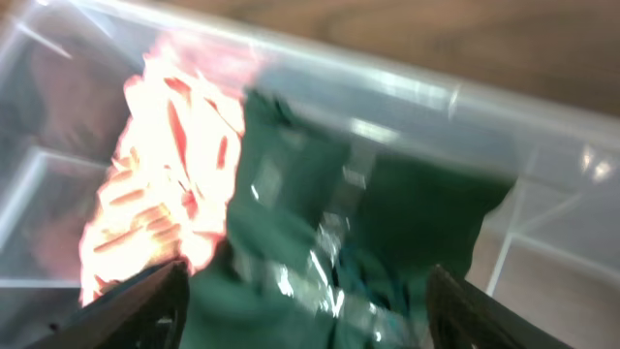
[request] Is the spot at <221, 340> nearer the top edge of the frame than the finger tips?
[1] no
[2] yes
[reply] [1]
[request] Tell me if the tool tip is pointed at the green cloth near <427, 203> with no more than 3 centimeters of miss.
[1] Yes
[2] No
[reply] [2]
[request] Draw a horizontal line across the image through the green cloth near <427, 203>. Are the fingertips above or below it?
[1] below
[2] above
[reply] [1]
